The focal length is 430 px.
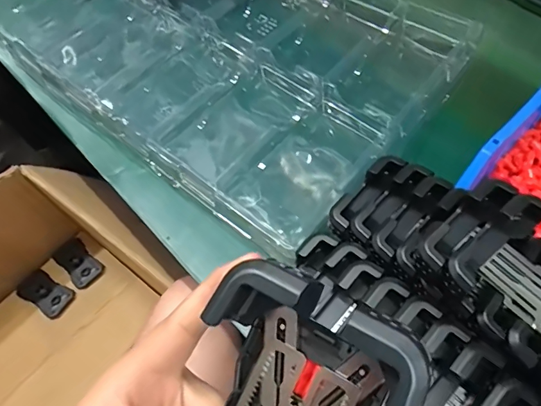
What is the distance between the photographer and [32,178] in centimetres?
75.7

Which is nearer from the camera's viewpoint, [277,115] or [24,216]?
[277,115]

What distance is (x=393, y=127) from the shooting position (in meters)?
0.440

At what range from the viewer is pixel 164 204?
524 mm

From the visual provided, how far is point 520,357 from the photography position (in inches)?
11.01

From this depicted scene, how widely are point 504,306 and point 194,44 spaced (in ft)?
1.554

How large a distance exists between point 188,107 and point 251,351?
0.357 metres

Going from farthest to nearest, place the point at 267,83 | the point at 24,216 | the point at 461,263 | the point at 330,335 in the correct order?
the point at 24,216, the point at 267,83, the point at 461,263, the point at 330,335

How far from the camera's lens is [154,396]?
7.75 inches

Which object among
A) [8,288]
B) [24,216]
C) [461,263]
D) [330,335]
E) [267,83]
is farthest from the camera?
[8,288]

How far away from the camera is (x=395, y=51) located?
56.0cm

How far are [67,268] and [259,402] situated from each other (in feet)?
2.828

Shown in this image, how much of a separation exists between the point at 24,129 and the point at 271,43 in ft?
3.261

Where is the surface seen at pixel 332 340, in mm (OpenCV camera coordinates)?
(25, 55, 171)

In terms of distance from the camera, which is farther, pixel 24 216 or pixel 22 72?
pixel 24 216

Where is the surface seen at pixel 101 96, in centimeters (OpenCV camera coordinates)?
(-20.5, -13.0, 53.1)

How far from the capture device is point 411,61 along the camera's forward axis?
1.851 ft

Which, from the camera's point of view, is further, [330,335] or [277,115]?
[277,115]

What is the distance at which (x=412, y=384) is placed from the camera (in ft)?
0.444

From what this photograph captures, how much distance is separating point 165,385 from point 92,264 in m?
0.774

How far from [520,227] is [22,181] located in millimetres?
752

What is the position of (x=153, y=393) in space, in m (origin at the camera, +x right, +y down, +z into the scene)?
(-0.051, 0.084, 0.196)

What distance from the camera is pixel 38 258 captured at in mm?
892
